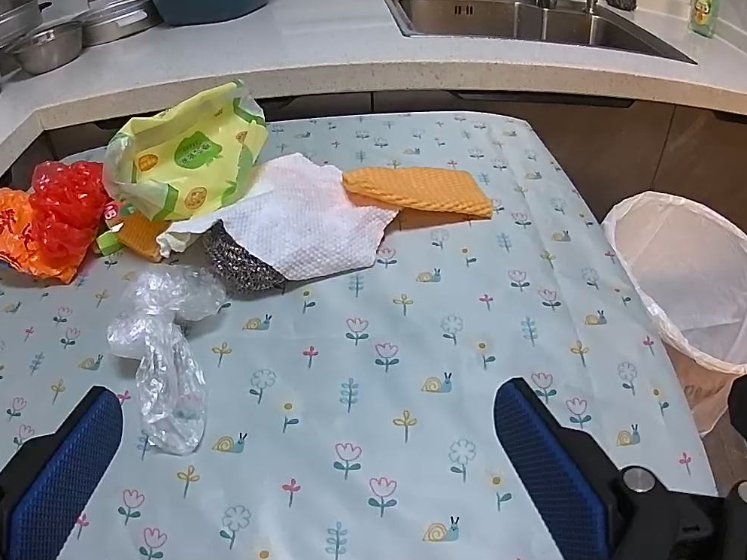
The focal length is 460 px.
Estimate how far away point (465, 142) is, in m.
0.505
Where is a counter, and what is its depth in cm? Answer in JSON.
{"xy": [304, 41], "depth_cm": 64.4}
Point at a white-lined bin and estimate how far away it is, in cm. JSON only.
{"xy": [695, 289], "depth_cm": 43.4}
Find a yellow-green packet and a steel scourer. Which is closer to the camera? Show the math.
Yellow-green packet: pixel (183, 154), depth ~ 40.0 cm
Steel scourer: pixel (236, 263), depth ~ 33.8 cm
Comparison: 33.8 < 40.0
Answer: steel scourer
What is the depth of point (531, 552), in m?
0.188
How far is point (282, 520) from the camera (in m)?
0.226
